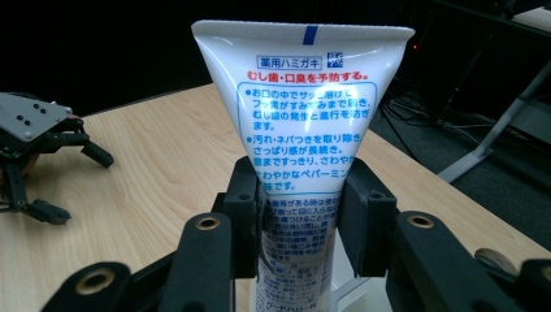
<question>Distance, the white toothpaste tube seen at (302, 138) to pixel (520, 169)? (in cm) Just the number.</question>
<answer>213</answer>
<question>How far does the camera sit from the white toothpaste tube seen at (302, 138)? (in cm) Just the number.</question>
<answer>8</answer>
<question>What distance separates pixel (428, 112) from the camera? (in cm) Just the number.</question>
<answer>200</answer>
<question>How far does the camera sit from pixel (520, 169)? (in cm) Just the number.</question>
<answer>165</answer>
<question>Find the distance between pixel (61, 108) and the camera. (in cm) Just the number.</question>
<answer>31</answer>
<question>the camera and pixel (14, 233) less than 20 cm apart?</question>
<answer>no</answer>
